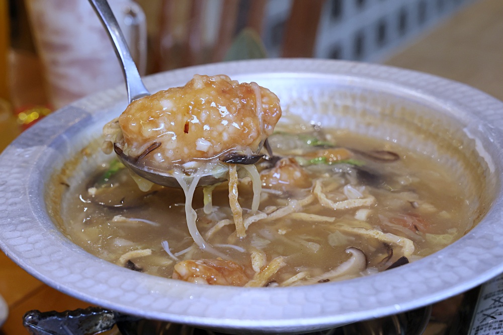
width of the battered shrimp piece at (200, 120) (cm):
3.9
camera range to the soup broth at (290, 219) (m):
0.370
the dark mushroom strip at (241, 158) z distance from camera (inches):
13.6
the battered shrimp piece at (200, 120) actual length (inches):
3.0
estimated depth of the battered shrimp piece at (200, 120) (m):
0.339
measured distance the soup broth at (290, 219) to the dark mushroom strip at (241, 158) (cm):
4.6
